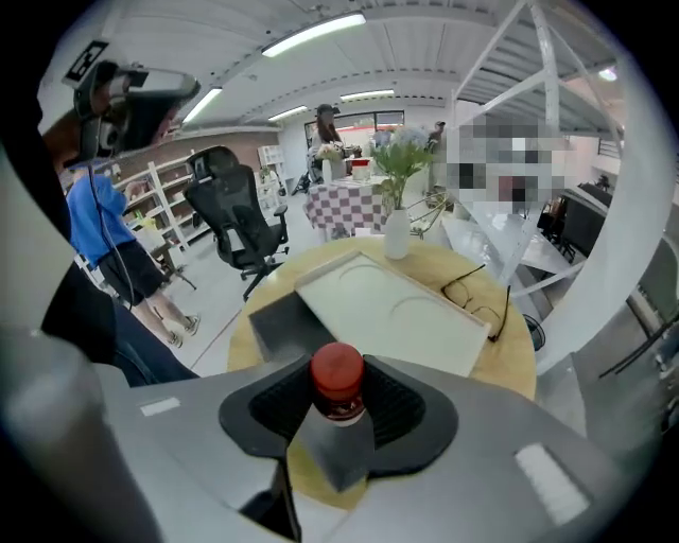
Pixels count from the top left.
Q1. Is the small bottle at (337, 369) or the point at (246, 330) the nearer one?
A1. the small bottle at (337, 369)

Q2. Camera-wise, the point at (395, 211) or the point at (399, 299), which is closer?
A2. the point at (399, 299)

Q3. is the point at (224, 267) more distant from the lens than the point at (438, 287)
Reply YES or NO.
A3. YES

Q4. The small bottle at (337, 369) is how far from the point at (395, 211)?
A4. 34.4 cm

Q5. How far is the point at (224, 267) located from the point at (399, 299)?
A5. 235.9 cm

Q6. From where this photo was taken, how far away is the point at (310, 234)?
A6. 239.4 cm

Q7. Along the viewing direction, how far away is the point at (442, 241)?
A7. 184.8 cm

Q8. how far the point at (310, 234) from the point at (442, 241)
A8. 188.0 cm

